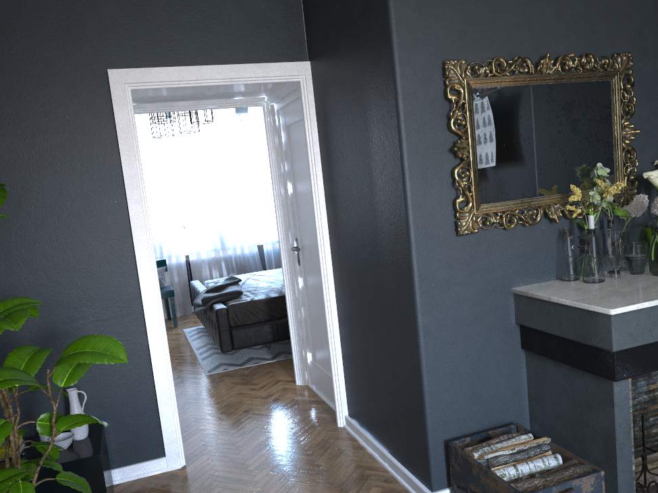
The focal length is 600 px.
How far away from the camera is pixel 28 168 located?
314cm

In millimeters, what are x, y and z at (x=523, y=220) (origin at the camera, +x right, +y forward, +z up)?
(909, 2801, 123)

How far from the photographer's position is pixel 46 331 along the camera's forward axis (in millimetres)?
3223

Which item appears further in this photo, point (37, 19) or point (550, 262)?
point (37, 19)

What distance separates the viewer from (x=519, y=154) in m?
2.77

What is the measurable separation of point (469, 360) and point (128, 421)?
1.96 metres

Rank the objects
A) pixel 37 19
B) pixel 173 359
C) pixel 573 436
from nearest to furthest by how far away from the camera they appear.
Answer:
1. pixel 573 436
2. pixel 37 19
3. pixel 173 359

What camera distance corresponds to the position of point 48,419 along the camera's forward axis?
7.59ft

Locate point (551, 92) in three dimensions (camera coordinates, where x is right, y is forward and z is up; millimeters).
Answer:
(1035, 2806, 720)

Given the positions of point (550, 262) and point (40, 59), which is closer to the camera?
point (550, 262)

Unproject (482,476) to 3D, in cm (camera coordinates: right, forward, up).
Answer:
(64, 247, -96)

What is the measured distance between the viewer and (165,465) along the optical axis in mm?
3454

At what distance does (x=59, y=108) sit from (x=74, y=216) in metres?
0.57

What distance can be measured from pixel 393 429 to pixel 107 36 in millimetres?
2582

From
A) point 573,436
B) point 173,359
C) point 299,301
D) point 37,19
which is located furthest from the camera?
point 173,359

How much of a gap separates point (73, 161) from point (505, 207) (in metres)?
2.24

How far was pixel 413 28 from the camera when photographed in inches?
101

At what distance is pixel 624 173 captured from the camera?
2964 millimetres

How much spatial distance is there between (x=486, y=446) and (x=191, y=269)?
19.5ft

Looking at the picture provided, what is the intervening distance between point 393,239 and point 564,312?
2.65ft

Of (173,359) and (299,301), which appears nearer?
(299,301)

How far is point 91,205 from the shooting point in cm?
326

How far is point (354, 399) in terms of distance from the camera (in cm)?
364
